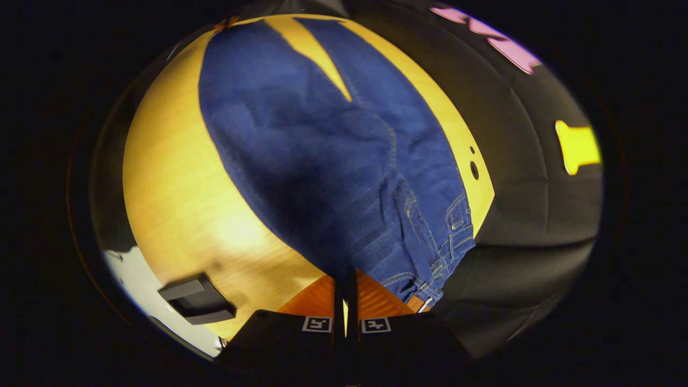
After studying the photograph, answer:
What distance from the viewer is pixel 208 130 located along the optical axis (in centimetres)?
11.3

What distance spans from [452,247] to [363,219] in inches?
7.38

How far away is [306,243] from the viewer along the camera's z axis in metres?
0.13

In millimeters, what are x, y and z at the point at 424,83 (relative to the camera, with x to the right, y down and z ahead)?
(222, -362, 339)

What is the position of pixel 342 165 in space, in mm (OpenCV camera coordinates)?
(-3, -34, 158)

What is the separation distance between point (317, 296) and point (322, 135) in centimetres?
15.4

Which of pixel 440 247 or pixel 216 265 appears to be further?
pixel 440 247

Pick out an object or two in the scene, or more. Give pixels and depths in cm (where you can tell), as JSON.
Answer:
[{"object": "dark block", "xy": [196, 306]}, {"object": "waist", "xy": [430, 258], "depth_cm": 19.1}, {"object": "jeans", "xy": [322, 161], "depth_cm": 14.9}]

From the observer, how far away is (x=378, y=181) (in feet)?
0.57

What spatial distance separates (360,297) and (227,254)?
111mm

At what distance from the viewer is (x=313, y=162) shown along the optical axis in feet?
0.48

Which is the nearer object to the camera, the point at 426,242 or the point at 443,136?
the point at 426,242

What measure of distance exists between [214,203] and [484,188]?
0.55 m

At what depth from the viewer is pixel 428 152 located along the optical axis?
0.23 m

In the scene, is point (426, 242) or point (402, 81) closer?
point (426, 242)

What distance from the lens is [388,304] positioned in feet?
0.26

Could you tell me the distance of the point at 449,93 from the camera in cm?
37.5

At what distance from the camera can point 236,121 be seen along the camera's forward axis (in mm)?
121
